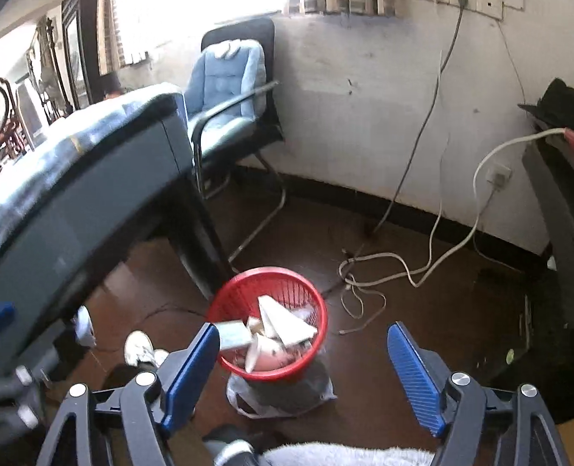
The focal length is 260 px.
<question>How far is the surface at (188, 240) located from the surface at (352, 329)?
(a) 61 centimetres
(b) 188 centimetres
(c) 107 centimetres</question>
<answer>(a) 61 centimetres</answer>
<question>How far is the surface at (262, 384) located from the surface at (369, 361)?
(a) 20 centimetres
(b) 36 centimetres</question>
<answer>(b) 36 centimetres</answer>
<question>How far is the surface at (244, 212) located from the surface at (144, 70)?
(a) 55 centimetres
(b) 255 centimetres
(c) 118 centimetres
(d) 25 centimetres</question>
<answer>(c) 118 centimetres</answer>
